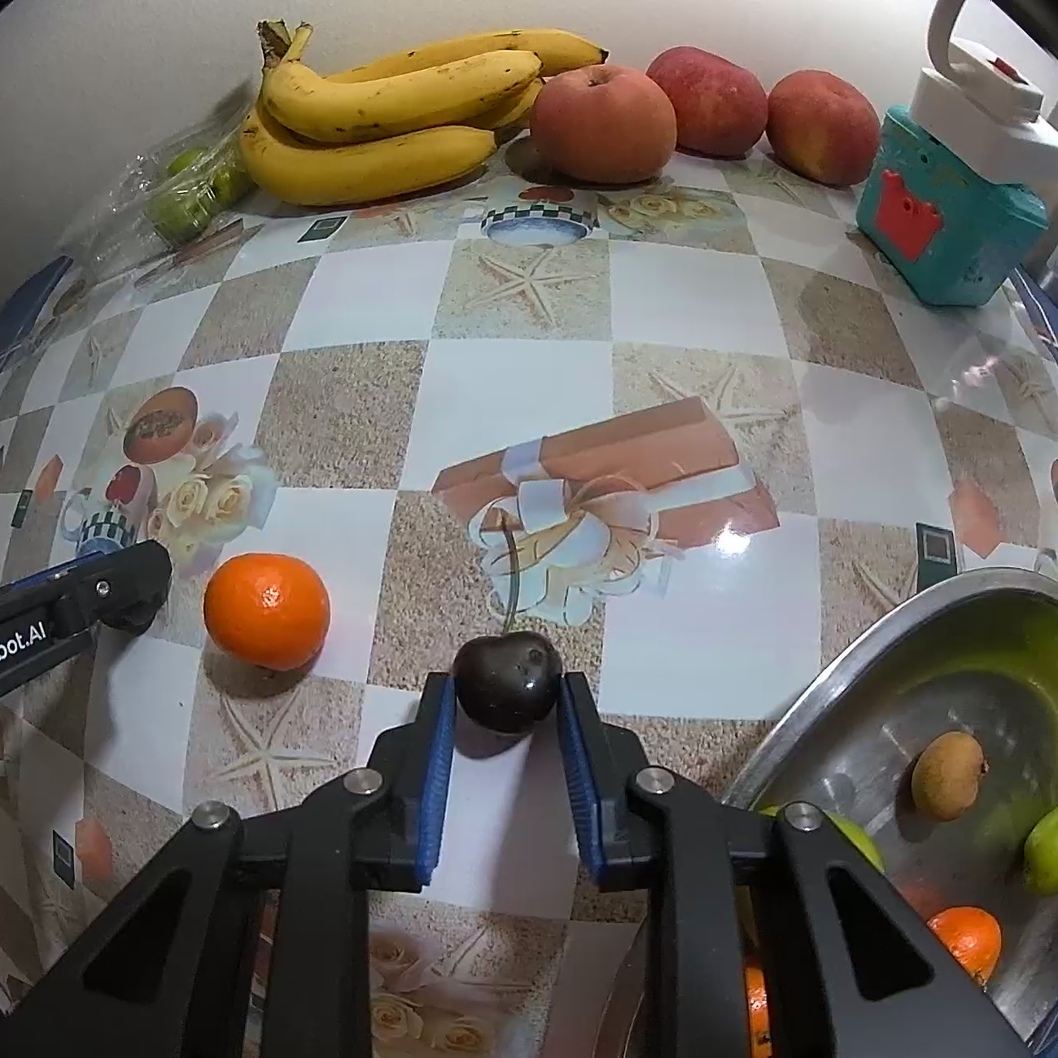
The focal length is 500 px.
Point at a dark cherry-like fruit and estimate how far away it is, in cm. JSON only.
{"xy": [506, 679], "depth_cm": 11.6}
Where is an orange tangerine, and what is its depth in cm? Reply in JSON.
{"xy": [264, 601], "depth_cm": 11.8}
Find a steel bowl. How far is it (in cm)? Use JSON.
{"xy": [868, 644], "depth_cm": 9.2}
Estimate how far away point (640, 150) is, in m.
0.17
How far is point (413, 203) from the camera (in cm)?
20.6
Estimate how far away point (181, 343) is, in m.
0.20
